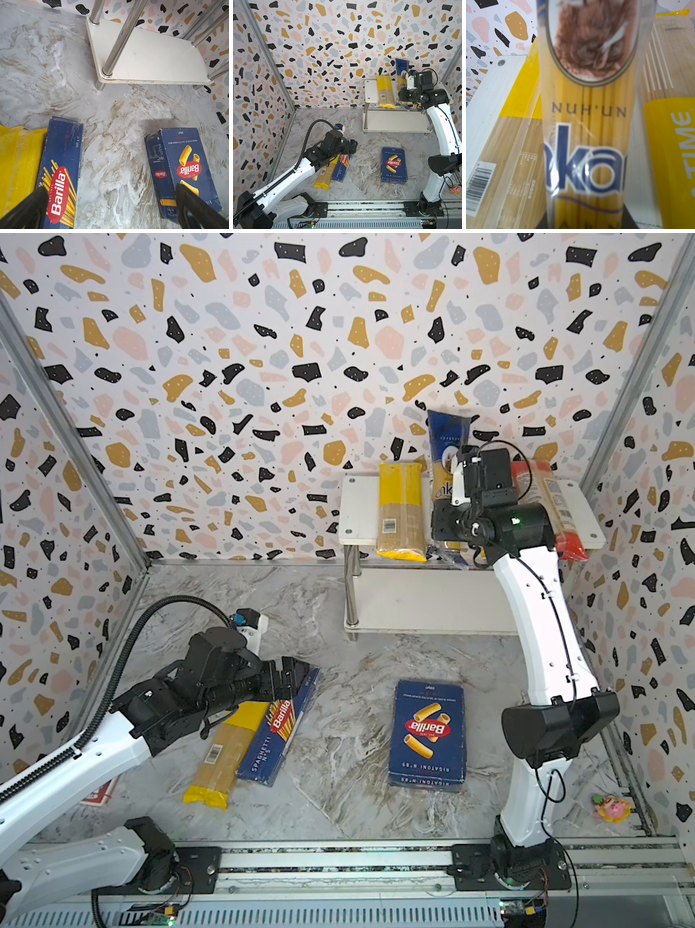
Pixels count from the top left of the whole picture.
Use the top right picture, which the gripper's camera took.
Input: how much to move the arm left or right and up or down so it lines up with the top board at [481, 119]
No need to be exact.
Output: 15 centimeters left, then 0 centimeters up
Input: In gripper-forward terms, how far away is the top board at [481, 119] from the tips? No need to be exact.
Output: 9 centimeters
